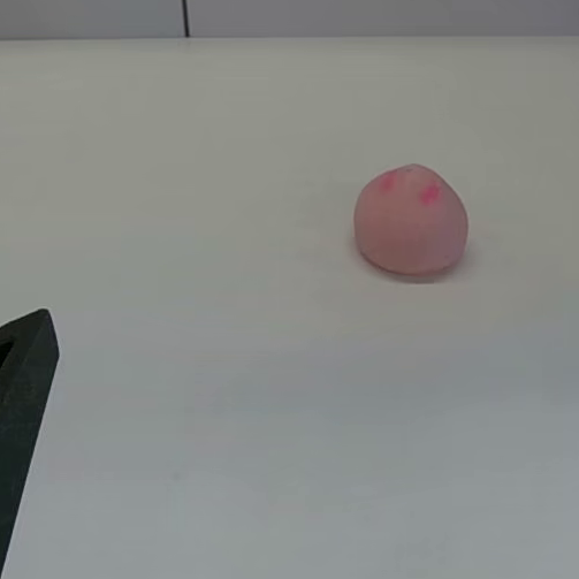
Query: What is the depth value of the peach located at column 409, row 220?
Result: 38.0 centimeters
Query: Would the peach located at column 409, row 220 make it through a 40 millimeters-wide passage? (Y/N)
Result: N
